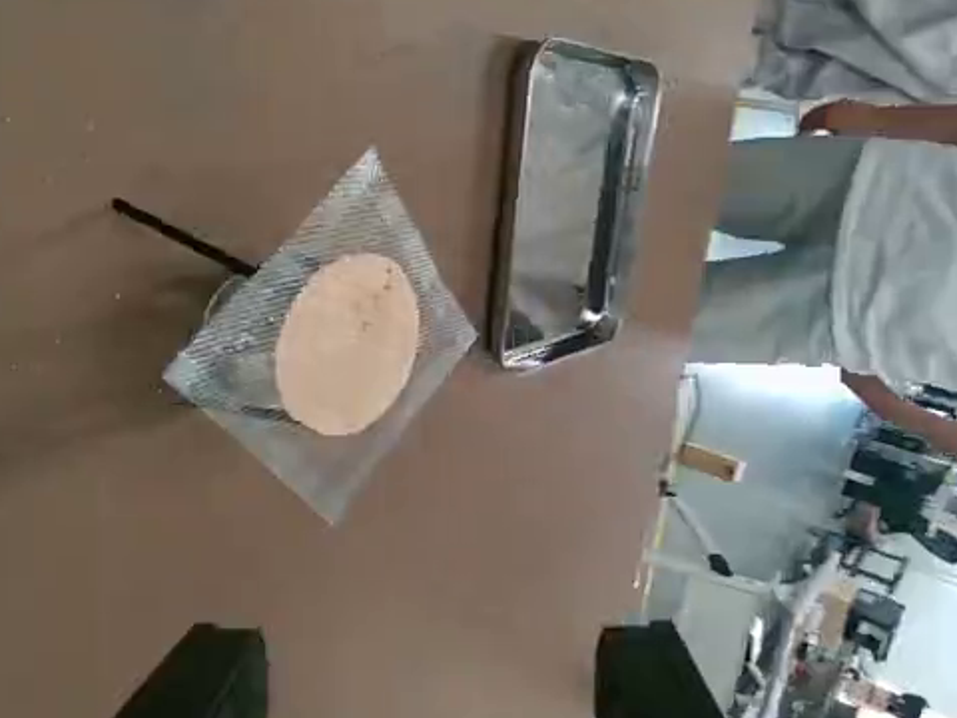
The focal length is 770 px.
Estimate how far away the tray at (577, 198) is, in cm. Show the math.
True size ≈ 26.8 cm
Opposite edges: (541, 365), (594, 48)
Size in the image = √((594 − 541)² + (365 − 48)²) = 321 px
Depth = focal length × true size / size in the image = 770 × 26.8 / 321 = 64.3 cm
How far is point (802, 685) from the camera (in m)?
2.720
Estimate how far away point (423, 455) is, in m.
0.615
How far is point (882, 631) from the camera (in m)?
2.628
